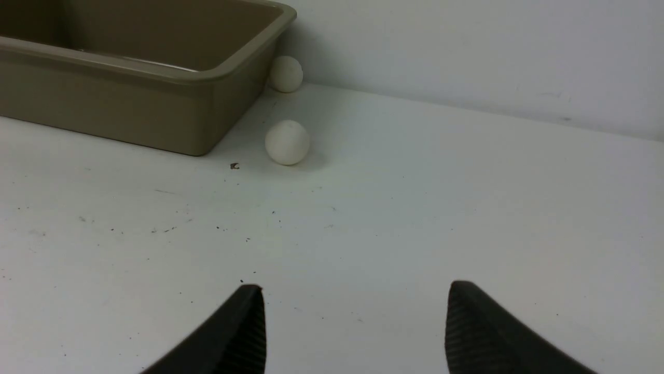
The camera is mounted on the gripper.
Question: Would you say the worktop near <466, 207> lies more than 24 inches from where the camera is? (yes/no)
Answer: no

Question: the camera and the surface at <366, 171> less than 40 inches apart? (yes/no)
Answer: yes

Question: If I'm looking through this camera, how far away is the surface at <142, 313>? In inches, please.
Answer: approximately 11.3 inches

Question: How far from the surface at <366, 171> is the worktop near <466, 207>? In inches, please.
Answer: approximately 3.8 inches

Question: Say which is nearer to the lens: the surface at <18, 261> or the surface at <541, 117>.
Answer: the surface at <18, 261>

